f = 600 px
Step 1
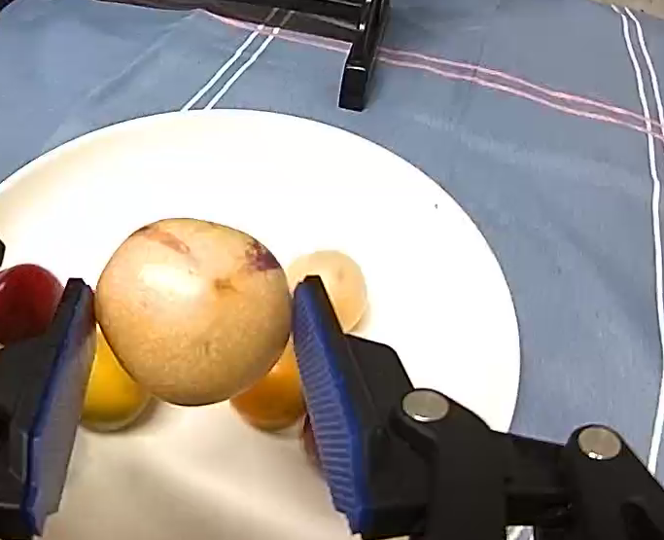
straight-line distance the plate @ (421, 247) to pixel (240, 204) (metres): 0.095
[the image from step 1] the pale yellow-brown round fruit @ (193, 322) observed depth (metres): 0.108
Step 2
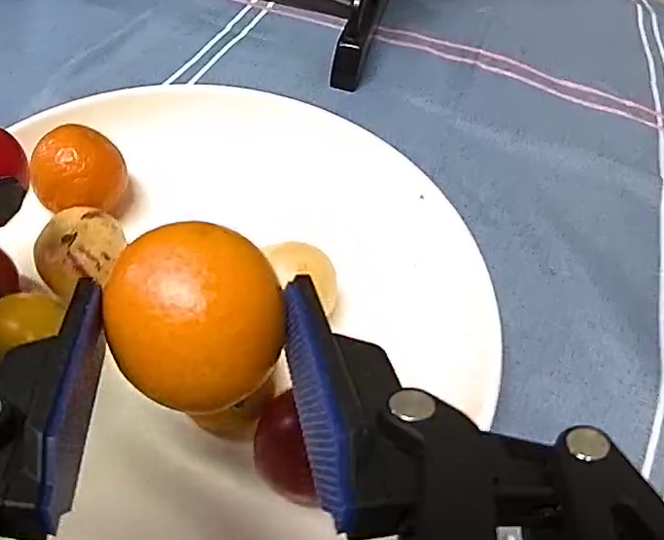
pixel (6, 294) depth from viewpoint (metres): 0.206
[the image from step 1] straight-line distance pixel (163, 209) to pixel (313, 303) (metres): 0.206
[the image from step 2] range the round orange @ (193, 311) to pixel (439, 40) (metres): 0.347
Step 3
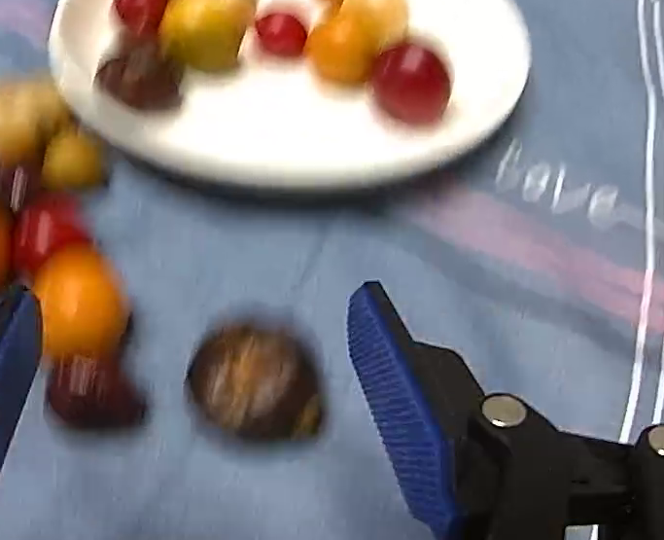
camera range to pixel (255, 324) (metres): 0.197
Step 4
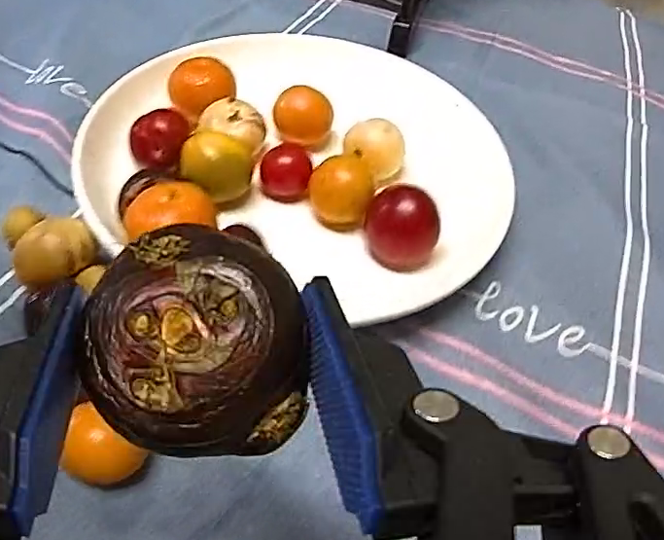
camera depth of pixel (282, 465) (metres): 0.243
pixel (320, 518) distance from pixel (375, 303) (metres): 0.108
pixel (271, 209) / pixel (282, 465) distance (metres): 0.151
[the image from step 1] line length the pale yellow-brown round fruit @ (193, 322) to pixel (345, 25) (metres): 0.404
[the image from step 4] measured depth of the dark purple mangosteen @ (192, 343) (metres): 0.101
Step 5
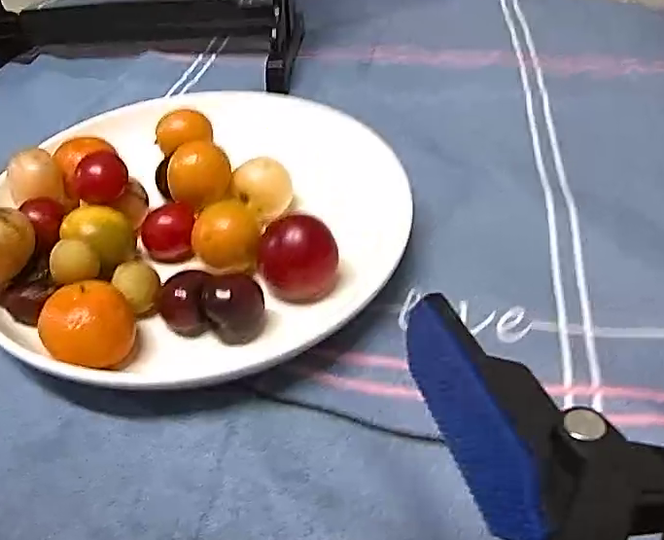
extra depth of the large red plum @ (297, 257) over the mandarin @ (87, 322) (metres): 0.038
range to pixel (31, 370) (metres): 0.270
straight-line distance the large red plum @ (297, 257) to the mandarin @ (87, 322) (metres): 0.100
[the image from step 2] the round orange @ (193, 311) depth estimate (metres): 0.101
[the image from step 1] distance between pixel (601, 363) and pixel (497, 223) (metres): 0.098
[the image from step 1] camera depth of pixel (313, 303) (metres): 0.114
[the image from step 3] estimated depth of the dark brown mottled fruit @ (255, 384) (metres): 0.185
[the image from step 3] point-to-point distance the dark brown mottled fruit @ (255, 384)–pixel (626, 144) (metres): 0.232
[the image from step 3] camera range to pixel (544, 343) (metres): 0.225
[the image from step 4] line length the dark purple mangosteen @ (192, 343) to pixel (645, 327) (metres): 0.288
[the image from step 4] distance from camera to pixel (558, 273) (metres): 0.329
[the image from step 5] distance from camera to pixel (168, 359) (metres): 0.272
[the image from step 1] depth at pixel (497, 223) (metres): 0.319
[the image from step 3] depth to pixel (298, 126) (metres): 0.277
